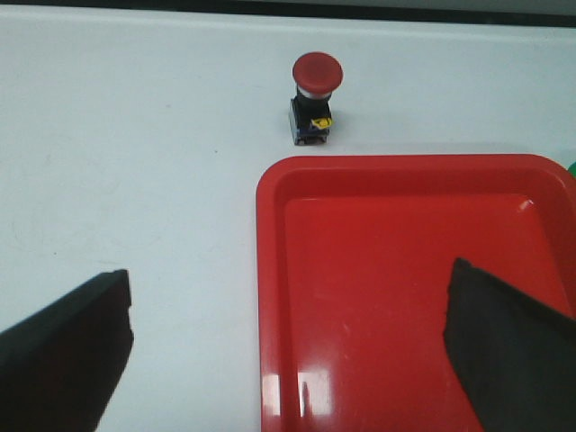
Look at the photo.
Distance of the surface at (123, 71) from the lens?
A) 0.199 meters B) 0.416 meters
B)
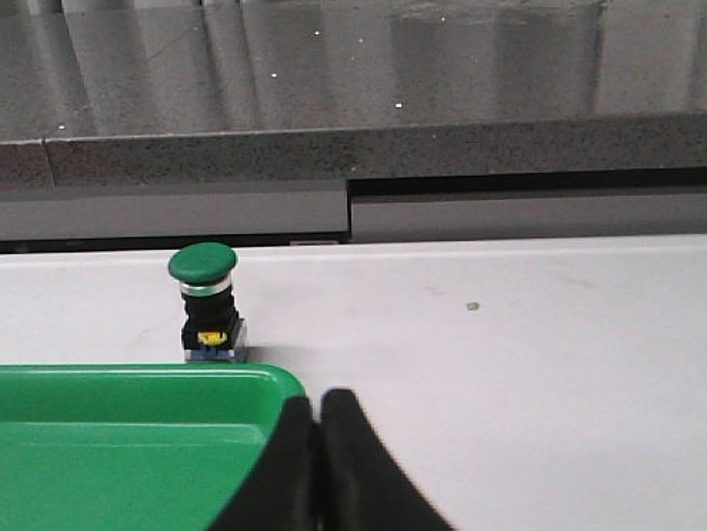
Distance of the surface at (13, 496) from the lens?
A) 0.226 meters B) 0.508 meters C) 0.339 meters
C)
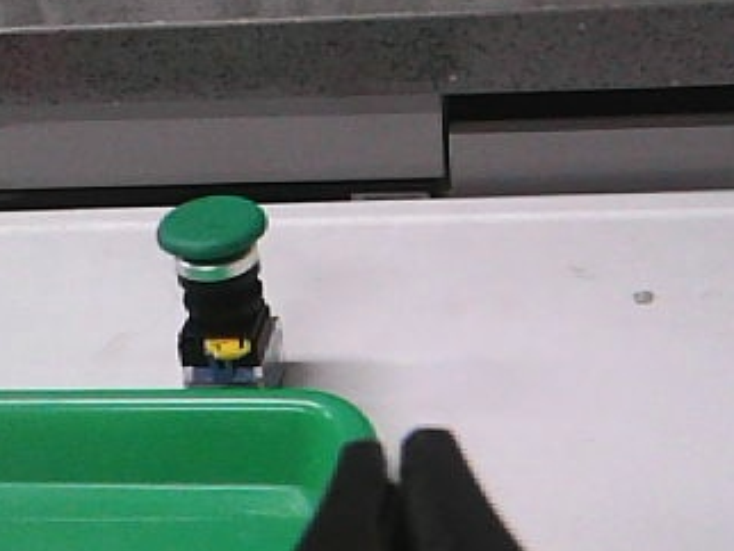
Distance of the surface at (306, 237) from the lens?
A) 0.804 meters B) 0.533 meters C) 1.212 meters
B)
